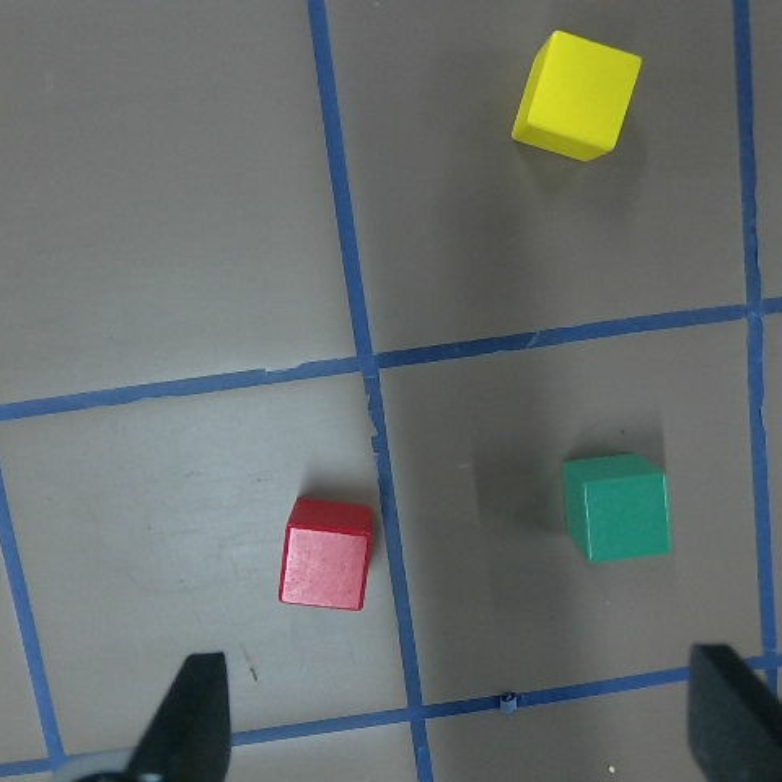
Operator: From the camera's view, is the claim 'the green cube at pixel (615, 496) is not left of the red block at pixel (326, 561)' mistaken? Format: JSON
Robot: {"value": "no"}
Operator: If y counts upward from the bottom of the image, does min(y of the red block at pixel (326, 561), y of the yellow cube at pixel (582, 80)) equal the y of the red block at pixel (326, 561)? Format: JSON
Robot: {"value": "yes"}
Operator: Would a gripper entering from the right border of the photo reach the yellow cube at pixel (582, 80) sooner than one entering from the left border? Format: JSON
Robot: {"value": "yes"}
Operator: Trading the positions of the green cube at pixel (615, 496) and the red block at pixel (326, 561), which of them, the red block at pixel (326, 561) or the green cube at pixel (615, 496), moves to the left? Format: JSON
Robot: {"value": "the green cube"}
